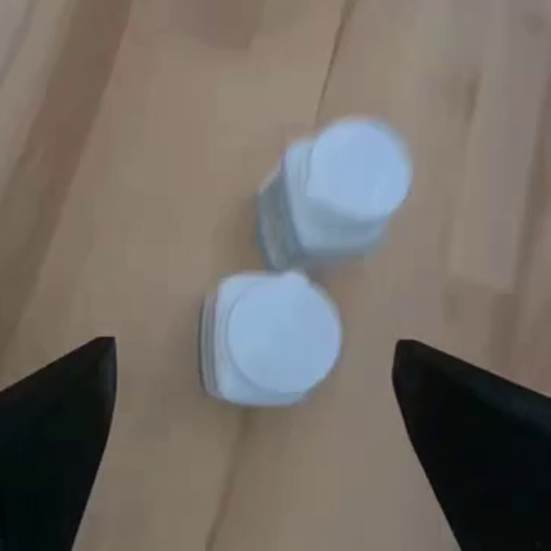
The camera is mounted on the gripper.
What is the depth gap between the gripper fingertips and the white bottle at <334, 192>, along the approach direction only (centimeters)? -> Approx. 8.1 centimeters.
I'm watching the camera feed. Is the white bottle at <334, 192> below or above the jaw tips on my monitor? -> Above.
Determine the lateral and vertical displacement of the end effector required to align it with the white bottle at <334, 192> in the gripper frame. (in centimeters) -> Right 3.0 centimeters, up 2.5 centimeters.
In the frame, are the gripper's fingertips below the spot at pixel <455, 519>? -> No.
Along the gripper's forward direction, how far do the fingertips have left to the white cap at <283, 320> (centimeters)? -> Approx. 5.5 centimeters.
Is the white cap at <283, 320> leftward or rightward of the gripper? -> Right.
